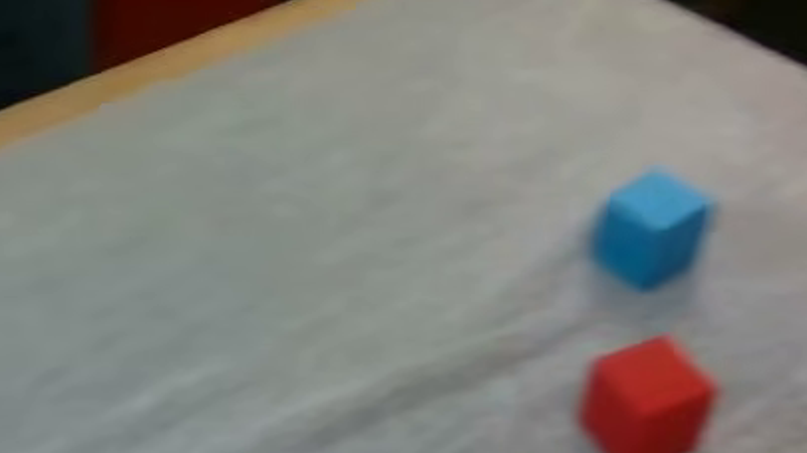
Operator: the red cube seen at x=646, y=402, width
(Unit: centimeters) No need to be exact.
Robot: 6
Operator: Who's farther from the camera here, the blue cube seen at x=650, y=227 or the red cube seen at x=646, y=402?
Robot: blue cube
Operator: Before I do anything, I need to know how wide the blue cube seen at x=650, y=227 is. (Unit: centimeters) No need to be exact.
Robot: 5
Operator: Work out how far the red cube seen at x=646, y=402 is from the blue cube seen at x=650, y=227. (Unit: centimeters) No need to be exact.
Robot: 12
